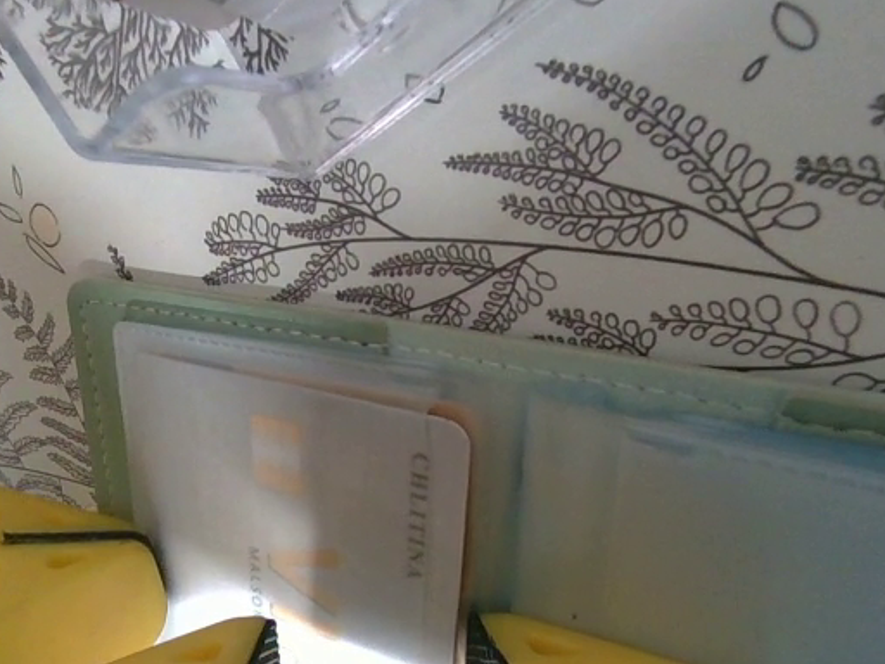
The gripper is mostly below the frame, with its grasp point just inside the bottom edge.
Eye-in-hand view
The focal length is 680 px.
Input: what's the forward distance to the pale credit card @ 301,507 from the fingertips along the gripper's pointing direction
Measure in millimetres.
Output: 11 millimetres ahead.
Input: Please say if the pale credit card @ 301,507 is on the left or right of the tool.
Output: The answer is left.
